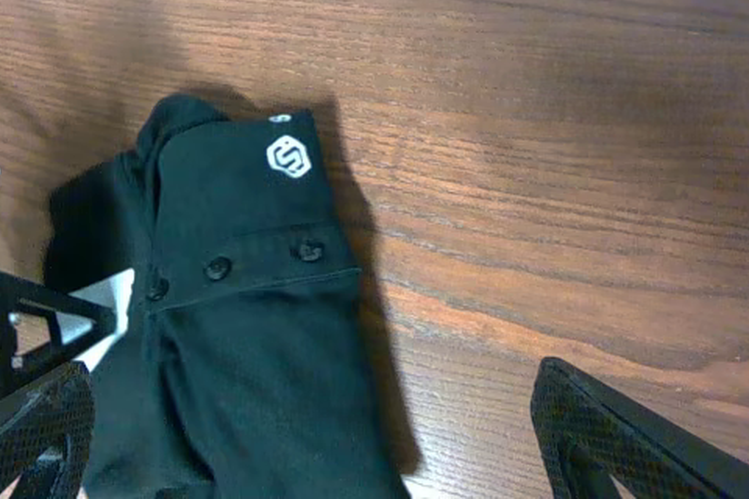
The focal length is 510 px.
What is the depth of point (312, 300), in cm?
26.6
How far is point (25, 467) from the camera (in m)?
0.078
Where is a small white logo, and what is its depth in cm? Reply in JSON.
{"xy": [287, 150], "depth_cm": 28.2}
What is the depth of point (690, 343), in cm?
25.0
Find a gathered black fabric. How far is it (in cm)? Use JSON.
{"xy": [239, 407], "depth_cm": 26.1}
